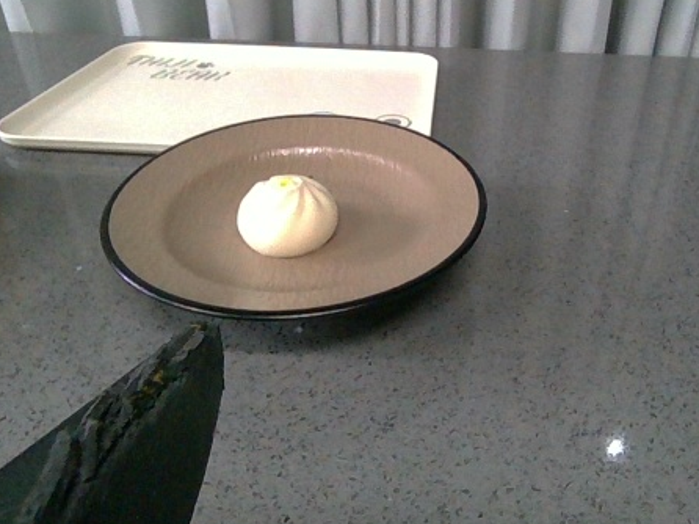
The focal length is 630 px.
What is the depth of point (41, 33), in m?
0.804
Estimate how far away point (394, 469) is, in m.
0.263
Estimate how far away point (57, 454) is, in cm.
6.9
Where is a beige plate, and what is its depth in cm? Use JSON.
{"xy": [409, 200], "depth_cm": 40.0}
